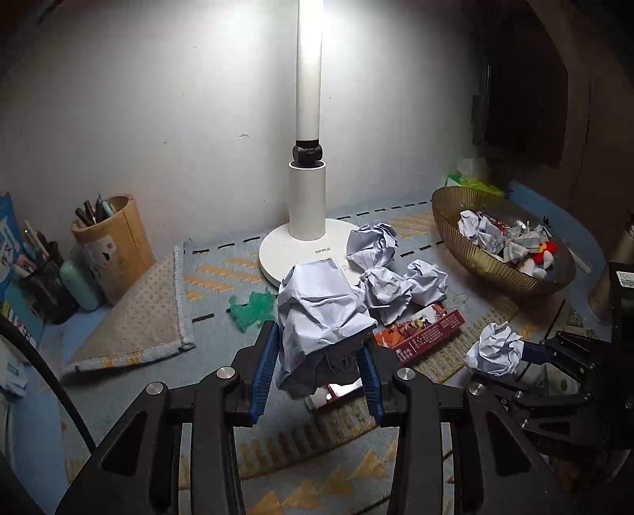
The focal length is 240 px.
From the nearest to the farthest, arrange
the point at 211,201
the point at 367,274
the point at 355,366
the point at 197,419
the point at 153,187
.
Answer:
1. the point at 197,419
2. the point at 355,366
3. the point at 367,274
4. the point at 153,187
5. the point at 211,201

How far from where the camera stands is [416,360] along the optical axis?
0.674 feet

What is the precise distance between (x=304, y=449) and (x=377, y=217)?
0.373 metres

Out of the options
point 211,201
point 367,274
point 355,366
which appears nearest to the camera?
point 355,366

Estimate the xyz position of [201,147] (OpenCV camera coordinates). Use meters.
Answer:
(-0.147, -0.153, 0.267)

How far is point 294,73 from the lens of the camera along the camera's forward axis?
0.832 feet

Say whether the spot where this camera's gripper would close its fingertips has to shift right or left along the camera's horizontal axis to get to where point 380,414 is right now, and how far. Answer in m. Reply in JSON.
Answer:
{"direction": "right", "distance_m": 0.021}

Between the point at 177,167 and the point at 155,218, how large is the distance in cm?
7.9

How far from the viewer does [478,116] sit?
0.311m

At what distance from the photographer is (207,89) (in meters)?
0.223

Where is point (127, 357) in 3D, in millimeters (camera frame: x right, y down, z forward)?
(-186, 92, 176)

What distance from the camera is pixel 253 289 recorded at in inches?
10.99

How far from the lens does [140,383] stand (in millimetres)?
171

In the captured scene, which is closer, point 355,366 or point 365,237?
point 355,366

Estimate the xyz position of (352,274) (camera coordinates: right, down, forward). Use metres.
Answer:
(0.044, 0.011, 0.277)

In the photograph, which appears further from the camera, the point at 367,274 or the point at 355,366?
the point at 367,274

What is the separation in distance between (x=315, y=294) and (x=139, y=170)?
0.969 ft

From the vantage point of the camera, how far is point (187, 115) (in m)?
0.233

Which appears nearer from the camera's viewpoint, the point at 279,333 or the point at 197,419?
the point at 197,419

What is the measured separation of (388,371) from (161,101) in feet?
1.134

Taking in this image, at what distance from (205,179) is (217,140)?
0.056m

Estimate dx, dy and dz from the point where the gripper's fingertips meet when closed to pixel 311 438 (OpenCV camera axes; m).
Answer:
(-0.002, 0.099, 0.022)

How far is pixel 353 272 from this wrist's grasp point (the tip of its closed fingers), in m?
0.157

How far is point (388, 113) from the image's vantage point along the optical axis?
34.4 centimetres

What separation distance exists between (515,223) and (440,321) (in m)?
0.322

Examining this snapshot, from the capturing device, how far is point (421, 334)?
0.207 meters

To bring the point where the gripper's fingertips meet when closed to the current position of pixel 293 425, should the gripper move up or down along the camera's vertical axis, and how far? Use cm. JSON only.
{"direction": "down", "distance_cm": 9.1}
